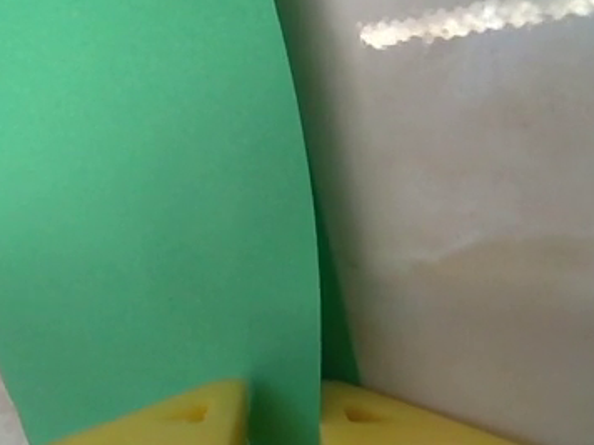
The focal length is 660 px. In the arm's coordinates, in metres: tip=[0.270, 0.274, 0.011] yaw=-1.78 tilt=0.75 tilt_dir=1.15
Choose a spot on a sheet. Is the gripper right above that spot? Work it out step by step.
Sheet: pixel (75, 89)
Where the gripper would land: (286, 405)
Offset right in the picture: about -0.043 m
Offset up in the picture: about 0.041 m
Picture right, in the arm's axes = (cos(yaw), sin(yaw)) = (cos(-1.78), sin(-1.78)) = (-0.208, -0.978)
Picture up, in the arm's axes = (-sin(yaw), cos(yaw)) = (0.978, -0.208)
Move = offset right * picture right + offset up * picture up = -0.043 * (-0.208, -0.978) + 0.041 * (0.978, -0.208) = (0.049, 0.034) m
Target = tip + move = (0.270, 0.274) + (0.049, 0.034) = (0.319, 0.308) m
Length of the move = sqrt(0.049^2 + 0.034^2) = 0.060 m
Lined up (within 0.02 m)? 0.060 >= 0.02, so no
